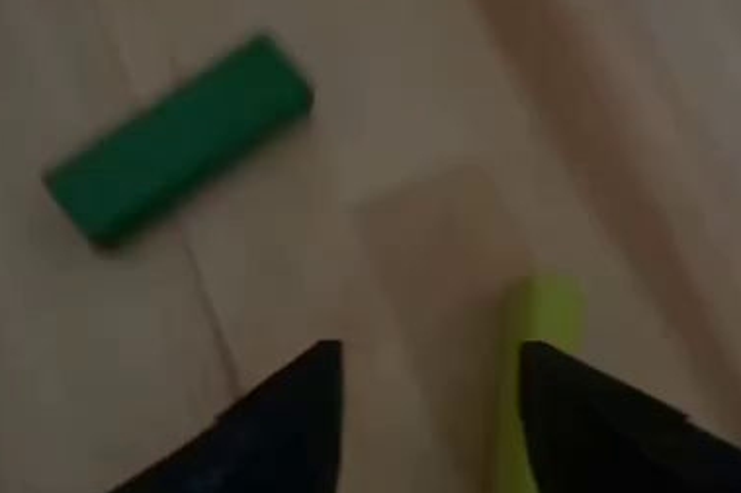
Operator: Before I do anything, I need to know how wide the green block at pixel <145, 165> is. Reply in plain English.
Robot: I'd put it at 2.4cm.
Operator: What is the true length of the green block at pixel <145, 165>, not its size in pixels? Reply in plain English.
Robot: About 7.2cm, I think.
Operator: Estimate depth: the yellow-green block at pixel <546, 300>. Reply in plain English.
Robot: 17.0cm, roughly.
